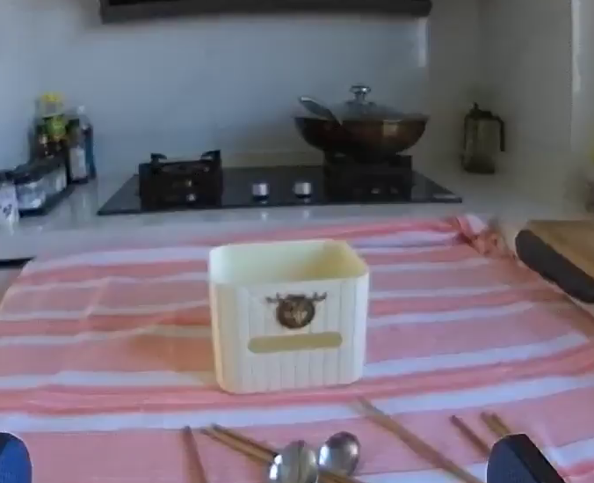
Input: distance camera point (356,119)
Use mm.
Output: That's 1118 millimetres.
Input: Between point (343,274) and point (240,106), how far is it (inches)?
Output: Approximately 38.1 inches.
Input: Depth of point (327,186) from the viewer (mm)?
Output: It's about 1211 millimetres away.
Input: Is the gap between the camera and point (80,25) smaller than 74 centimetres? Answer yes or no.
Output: No
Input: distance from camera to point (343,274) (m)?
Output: Roughly 0.617 metres.
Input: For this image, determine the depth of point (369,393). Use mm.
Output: Approximately 547 millimetres.
